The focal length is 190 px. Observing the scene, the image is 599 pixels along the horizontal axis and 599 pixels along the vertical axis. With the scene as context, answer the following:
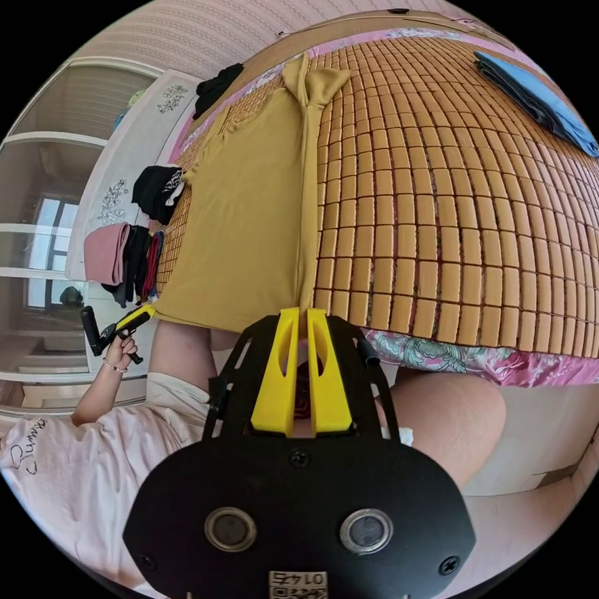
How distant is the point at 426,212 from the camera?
17.9cm

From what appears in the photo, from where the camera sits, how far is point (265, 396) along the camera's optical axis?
6.5 centimetres

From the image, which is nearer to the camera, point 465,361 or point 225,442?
point 225,442

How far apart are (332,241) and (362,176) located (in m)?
0.105

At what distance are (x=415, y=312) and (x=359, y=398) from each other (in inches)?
6.32

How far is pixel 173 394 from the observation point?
1.154 ft

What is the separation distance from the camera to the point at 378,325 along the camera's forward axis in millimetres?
206

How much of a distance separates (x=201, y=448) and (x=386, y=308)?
20.8 centimetres

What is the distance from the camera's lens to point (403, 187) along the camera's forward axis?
0.194 meters

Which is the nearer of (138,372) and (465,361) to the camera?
(465,361)

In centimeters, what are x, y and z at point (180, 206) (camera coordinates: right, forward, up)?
(-48.6, 63.9, 38.6)

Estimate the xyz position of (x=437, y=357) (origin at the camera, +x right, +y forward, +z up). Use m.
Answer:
(0.161, 0.180, -0.065)

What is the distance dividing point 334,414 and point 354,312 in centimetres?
17.6

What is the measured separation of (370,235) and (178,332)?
55.7 cm

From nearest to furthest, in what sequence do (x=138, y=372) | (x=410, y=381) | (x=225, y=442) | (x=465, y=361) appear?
(x=225, y=442)
(x=465, y=361)
(x=410, y=381)
(x=138, y=372)

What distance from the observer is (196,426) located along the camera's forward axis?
0.294 metres

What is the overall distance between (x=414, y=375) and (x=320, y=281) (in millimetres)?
178

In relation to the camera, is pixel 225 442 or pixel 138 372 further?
pixel 138 372

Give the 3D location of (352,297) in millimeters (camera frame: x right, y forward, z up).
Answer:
(65, 226, 3)

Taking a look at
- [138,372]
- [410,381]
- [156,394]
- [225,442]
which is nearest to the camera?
[225,442]

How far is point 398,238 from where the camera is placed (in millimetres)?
198

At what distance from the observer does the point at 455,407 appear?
12.8 cm

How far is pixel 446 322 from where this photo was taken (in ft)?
0.536
